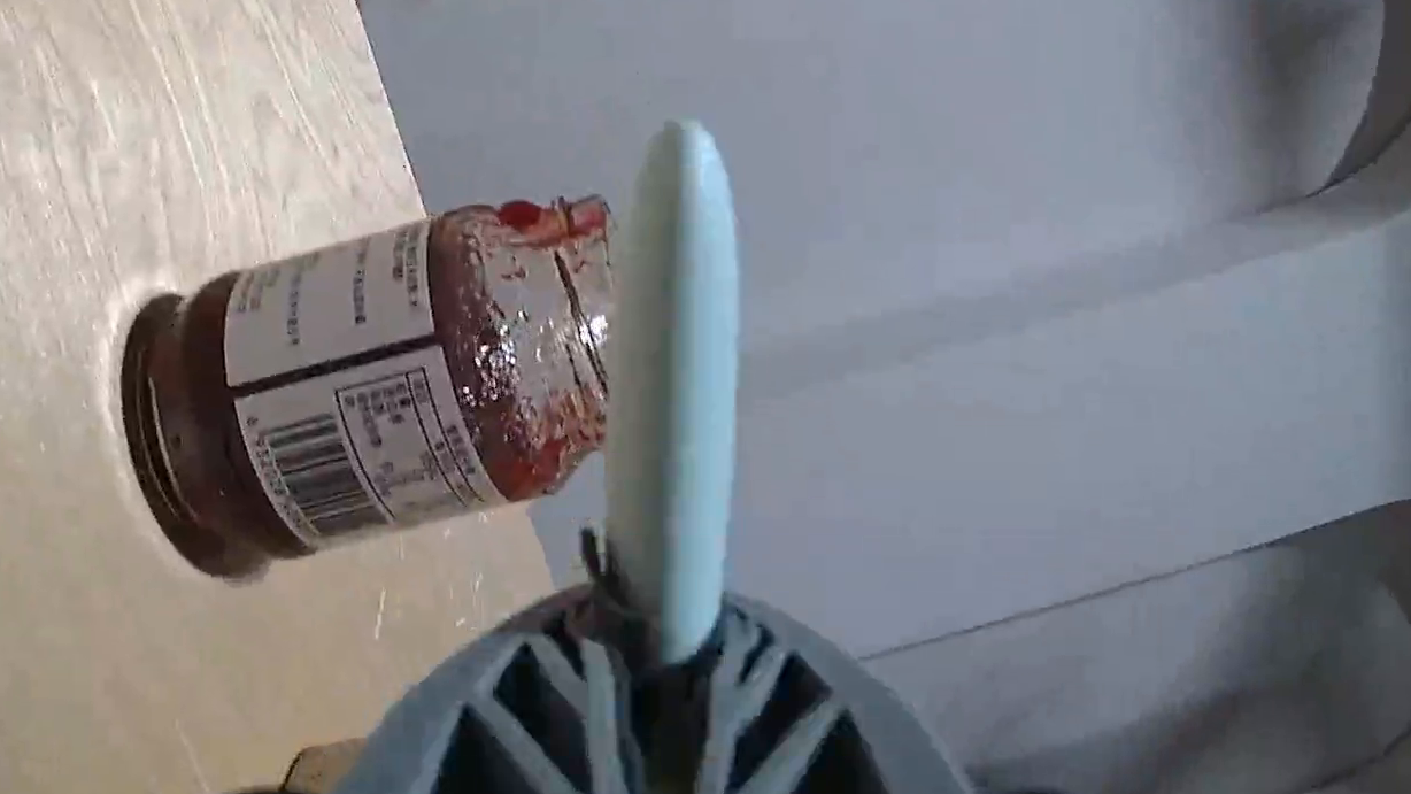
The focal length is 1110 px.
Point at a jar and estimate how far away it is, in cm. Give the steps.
Pixel: (416, 371)
Edges: (347, 242), (419, 524)
Span in pixels = sqrt((419 - 347)**2 + (524 - 242)**2) = 291 px
Real span ~ 5.3 cm
Depth = focal length * real span / span in pixels = 1110 * 5.3 / 291 = 20.2 cm
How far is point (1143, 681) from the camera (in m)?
2.096
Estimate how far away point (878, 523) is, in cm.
174.0
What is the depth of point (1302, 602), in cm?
206.9
